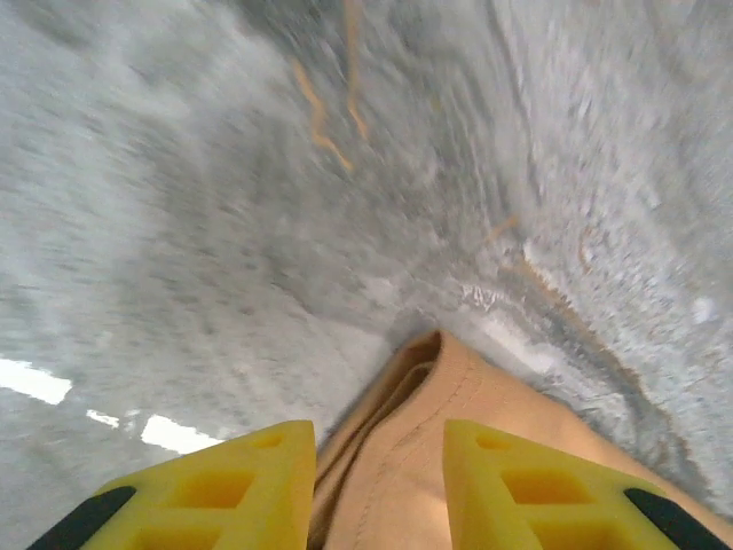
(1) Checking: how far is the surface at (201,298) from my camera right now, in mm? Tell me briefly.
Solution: The distance from the camera to the surface at (201,298) is 111 mm.
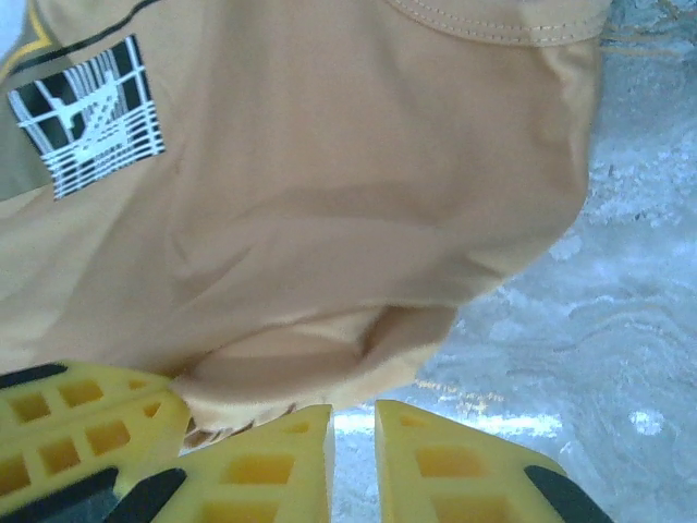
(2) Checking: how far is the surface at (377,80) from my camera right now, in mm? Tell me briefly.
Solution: The distance from the camera to the surface at (377,80) is 162 mm.
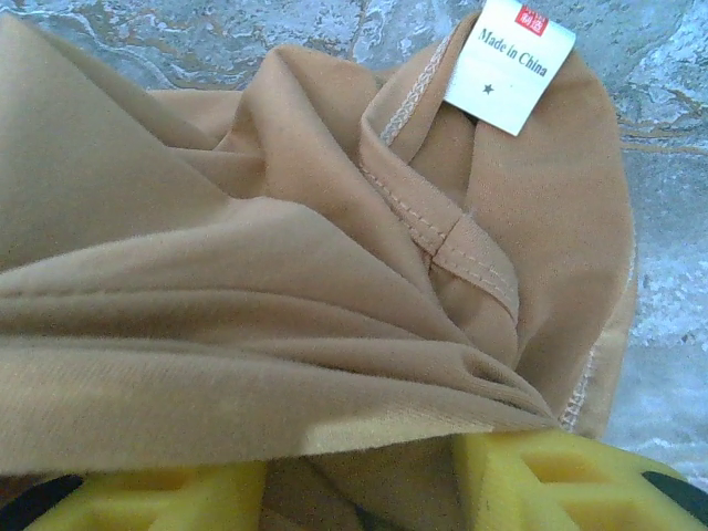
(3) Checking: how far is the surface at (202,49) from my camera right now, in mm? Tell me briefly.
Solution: The distance from the camera to the surface at (202,49) is 157 mm.
